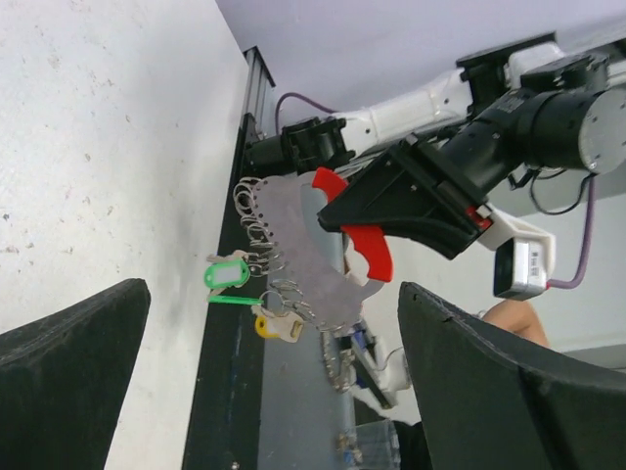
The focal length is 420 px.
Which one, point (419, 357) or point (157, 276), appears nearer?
point (419, 357)

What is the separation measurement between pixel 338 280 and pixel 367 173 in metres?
0.092

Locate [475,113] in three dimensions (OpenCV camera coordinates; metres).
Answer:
(0.228, -0.171, 0.611)

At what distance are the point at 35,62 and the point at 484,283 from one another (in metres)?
2.392

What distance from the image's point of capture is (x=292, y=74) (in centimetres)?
88.0

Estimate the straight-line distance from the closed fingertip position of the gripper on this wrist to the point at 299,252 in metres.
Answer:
0.197

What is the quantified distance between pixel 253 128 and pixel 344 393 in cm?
55.8

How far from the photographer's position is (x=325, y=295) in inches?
13.15

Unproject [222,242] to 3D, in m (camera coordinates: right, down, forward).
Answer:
(-0.110, 0.009, 0.508)

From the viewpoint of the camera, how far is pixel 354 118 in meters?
0.590

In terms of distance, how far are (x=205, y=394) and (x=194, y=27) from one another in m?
0.478

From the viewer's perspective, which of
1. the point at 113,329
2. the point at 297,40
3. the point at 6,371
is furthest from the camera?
the point at 297,40

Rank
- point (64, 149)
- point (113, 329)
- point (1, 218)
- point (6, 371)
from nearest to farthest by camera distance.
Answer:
point (6, 371) → point (113, 329) → point (1, 218) → point (64, 149)

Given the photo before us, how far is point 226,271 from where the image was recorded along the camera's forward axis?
1.153 feet

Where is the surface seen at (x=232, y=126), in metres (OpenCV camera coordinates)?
(-0.121, -0.161, 0.628)

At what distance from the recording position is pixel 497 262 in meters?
0.355

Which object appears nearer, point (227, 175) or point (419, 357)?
point (419, 357)

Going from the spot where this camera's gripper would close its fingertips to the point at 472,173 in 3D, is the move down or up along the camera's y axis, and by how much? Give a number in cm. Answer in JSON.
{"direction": "up", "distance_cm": 6.8}

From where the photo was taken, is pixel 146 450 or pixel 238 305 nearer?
pixel 146 450

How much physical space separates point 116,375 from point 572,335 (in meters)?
2.824

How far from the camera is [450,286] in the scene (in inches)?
94.48

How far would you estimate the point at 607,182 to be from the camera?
266.7 centimetres

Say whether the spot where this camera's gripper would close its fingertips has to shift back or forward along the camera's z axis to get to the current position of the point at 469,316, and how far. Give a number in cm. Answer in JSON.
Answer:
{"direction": "back", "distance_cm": 3.8}

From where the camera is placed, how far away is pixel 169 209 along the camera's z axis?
0.416 metres

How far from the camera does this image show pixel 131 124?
386 millimetres

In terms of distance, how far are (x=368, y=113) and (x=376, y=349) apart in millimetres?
774

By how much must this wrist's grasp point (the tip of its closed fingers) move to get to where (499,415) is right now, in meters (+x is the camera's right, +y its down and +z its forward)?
(0.049, 0.014, -0.069)
